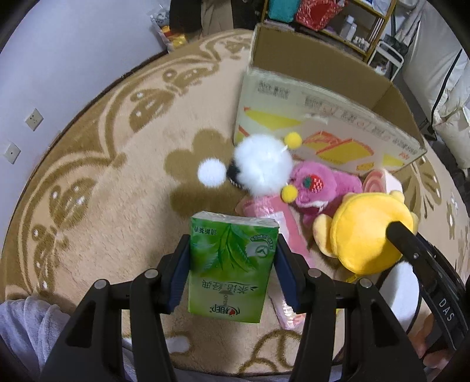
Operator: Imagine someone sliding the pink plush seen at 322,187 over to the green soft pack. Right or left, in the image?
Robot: Left
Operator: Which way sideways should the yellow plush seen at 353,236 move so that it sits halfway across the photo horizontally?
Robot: Left
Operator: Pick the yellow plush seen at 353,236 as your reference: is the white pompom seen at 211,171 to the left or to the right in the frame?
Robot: Left
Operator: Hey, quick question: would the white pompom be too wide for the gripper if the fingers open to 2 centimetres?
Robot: Yes
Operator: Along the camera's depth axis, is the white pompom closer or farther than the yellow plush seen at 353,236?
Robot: Farther
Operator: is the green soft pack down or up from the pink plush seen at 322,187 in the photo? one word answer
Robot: Down
